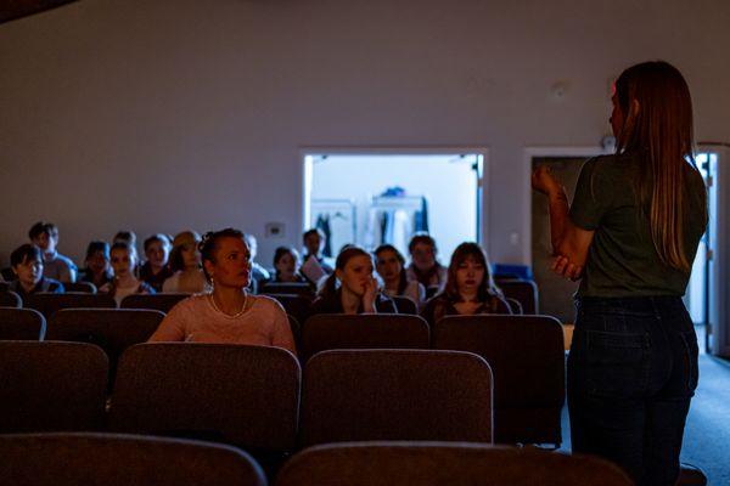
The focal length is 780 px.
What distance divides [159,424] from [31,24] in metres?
7.23

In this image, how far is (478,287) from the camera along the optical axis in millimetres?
4105

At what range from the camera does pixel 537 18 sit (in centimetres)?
777

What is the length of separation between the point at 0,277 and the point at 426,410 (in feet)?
19.3

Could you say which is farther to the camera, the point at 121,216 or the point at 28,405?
the point at 121,216

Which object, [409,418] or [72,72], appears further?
[72,72]

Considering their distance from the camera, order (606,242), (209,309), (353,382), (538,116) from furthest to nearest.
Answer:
(538,116) → (209,309) → (353,382) → (606,242)

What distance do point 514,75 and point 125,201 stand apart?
4.15m

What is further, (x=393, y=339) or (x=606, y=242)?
(x=393, y=339)

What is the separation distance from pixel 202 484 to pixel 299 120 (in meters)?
6.95

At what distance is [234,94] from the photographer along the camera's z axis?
7.93m

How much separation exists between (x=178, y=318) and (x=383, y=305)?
1.43m

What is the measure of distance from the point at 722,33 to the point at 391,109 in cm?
333

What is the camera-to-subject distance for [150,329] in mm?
3395

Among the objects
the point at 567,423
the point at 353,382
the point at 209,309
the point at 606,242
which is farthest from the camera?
the point at 567,423

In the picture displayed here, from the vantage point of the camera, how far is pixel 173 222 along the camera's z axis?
7965mm

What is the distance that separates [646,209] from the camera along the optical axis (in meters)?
1.72

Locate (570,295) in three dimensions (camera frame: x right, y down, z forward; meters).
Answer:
(2.19, 0.56, 8.30)

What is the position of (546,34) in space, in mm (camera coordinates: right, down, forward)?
(1815, -2082, 7766)

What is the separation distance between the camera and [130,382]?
6.87 ft

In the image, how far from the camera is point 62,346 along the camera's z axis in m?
2.22

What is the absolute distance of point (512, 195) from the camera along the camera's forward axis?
25.9 feet

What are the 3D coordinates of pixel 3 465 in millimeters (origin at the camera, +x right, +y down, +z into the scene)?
(-539, 333, 1160)
